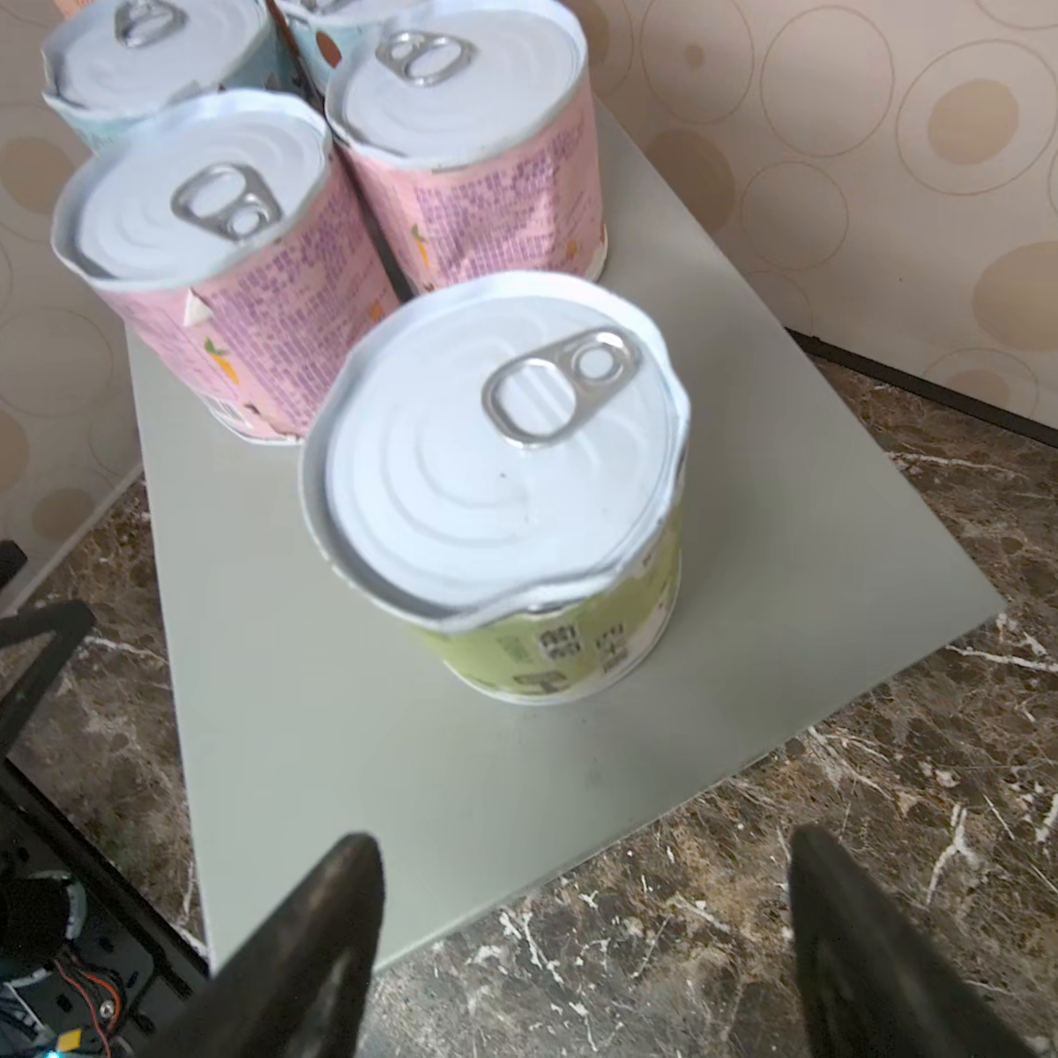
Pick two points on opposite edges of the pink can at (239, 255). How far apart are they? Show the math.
True size ≈ 6.9 cm
Edge pixels: (149, 345), (338, 158)
Apparent size = √((338 - 149)² + (345 - 158)²) = 266 px
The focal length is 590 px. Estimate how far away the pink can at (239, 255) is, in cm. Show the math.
Distance = focal length · true size / apparent size = 590 · 6.9 / 266 = 15.3 cm
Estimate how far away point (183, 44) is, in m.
0.190
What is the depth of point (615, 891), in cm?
43.8
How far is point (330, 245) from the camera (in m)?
0.159
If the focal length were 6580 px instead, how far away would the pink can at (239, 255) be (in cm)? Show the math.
Distance = focal length · true size / apparent size = 6580 · 6.9 / 266 = 170.7 cm
